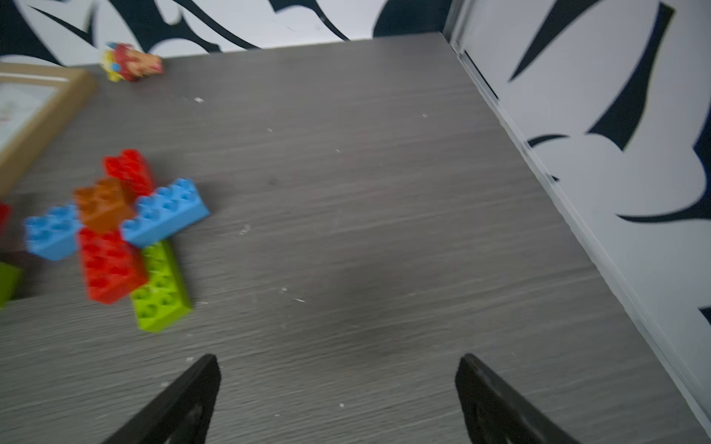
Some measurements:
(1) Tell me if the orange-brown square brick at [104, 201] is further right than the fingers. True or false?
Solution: False.
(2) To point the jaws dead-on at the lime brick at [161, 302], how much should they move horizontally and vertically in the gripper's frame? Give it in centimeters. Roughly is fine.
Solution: You'd move 15 cm left and 6 cm down.
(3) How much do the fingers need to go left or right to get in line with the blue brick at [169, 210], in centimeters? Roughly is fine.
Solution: From here, 15 cm left.
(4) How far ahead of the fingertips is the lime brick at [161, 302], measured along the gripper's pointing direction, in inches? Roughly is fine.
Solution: I'd say 4 in.
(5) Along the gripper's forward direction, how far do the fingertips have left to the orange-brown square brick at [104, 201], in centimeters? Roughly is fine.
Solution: I'd say 13 cm.
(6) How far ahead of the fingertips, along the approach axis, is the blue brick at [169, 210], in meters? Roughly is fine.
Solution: Something like 0.14 m.
